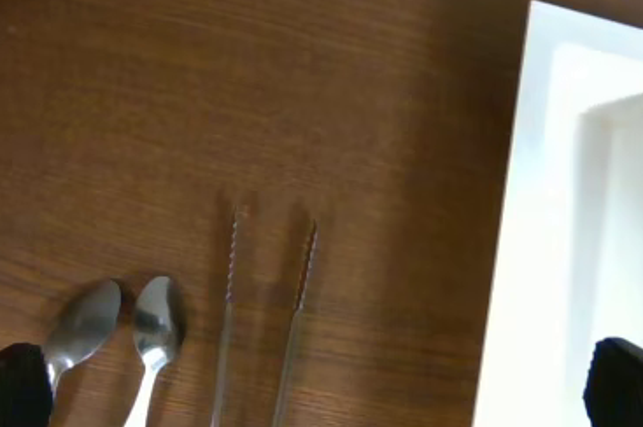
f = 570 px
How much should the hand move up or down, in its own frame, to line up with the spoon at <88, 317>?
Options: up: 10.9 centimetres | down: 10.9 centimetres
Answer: down: 10.9 centimetres
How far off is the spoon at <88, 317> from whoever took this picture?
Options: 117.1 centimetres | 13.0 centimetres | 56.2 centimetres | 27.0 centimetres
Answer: 27.0 centimetres
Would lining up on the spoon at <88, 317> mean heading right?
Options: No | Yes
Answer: No
